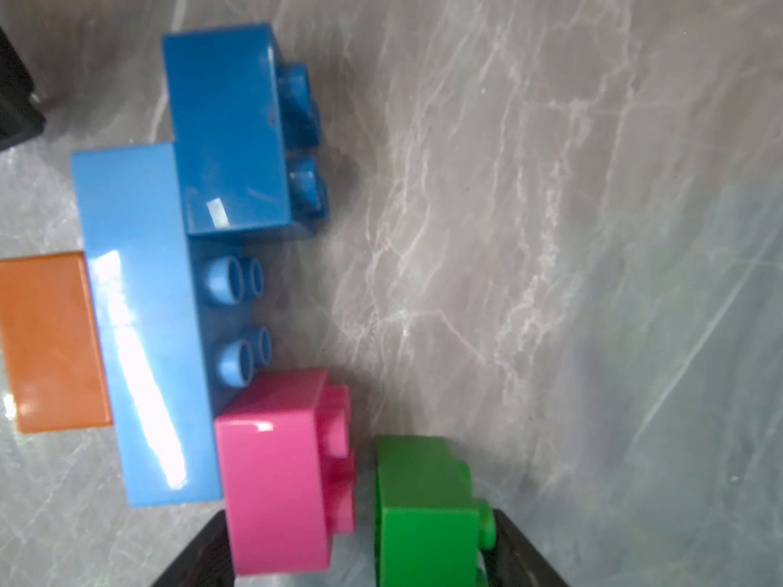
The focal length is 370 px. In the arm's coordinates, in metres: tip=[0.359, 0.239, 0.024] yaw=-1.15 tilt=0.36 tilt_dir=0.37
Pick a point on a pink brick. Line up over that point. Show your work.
Pink brick: pixel (278, 471)
Going straight down, the gripper lands at: (362, 530)
Gap right in the picture ≈ -0.017 m
Gap up in the picture ≈ 0.025 m
Picture right, in the arm's axes = (cos(yaw), sin(yaw)) = (cos(-1.15), sin(-1.15)) = (0.408, -0.913)
Picture up, in the arm's axes = (-sin(yaw), cos(yaw)) = (0.913, 0.408)
Move = gap right * picture right + gap up * picture up = -0.017 * (0.408, -0.913) + 0.025 * (0.913, 0.408) = (0.016, 0.026) m
New position = tip + move = (0.359, 0.239) + (0.016, 0.026) = (0.375, 0.265) m
Distance to move = sqrt(0.016^2 + 0.026^2) = 0.031 m
Lined up to begin with (within 0.02 m)? 0.031 >= 0.02, so no
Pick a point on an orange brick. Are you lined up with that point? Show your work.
Orange brick: pixel (47, 341)
Going straight down, the gripper lands at: (362, 530)
Gap right in the picture ≈ -0.062 m
Gap up in the picture ≈ 0.048 m
Picture right, in the arm's axes = (cos(yaw), sin(yaw)) = (cos(-1.15), sin(-1.15)) = (0.408, -0.913)
Picture up, in the arm's axes = (-sin(yaw), cos(yaw)) = (0.913, 0.408)
Move = gap right * picture right + gap up * picture up = -0.062 * (0.408, -0.913) + 0.048 * (0.913, 0.408) = (0.019, 0.076) m
New position = tip + move = (0.359, 0.239) + (0.019, 0.076) = (0.378, 0.315) m
Distance to move = sqrt(0.019^2 + 0.076^2) = 0.078 m
Lined up (within 0.02 m)? 0.078 >= 0.02, so no
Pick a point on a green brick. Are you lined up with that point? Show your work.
Green brick: pixel (422, 539)
Going straight down, the gripper lands at: (362, 530)
Gap right in the picture ≈ 0.011 m
Gap up in the picture ≈ 0.012 m (measured parallel to the ground, though from here the point appears below the landing spot)
Picture right, in the arm's axes = (cos(yaw), sin(yaw)) = (cos(-1.15), sin(-1.15)) = (0.408, -0.913)
Picture up, in the arm's axes = (-sin(yaw), cos(yaw)) = (0.913, 0.408)
Move = gap right * picture right + gap up * picture up = 0.011 * (0.408, -0.913) + 0.012 * (0.913, 0.408) = (0.015, -0.005) m
New position = tip + move = (0.359, 0.239) + (0.015, -0.005) = (0.374, 0.234) m
Distance to move = sqrt(0.015^2 + (-0.005)^2) = 0.016 m
Lined up (within 0.02 m)? 0.016 < 0.02, so yes
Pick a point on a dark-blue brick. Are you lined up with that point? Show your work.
Dark-blue brick: pixel (224, 130)
Going straight down, the gripper lands at: (362, 530)
Gap right in the picture ≈ -0.026 m
Gap up in the picture ≈ 0.084 m
Picture right, in the arm's axes = (cos(yaw), sin(yaw)) = (cos(-1.15), sin(-1.15)) = (0.408, -0.913)
Picture up, in the arm's axes = (-sin(yaw), cos(yaw)) = (0.913, 0.408)
Move = gap right * picture right + gap up * picture up = -0.026 * (0.408, -0.913) + 0.084 * (0.913, 0.408) = (0.066, 0.058) m
New position = tip + move = (0.359, 0.239) + (0.066, 0.058) = (0.425, 0.297) m
Distance to move = sqrt(0.066^2 + 0.058^2) = 0.088 m
Lined up (within 0.02 m)? 0.088 >= 0.02, so no
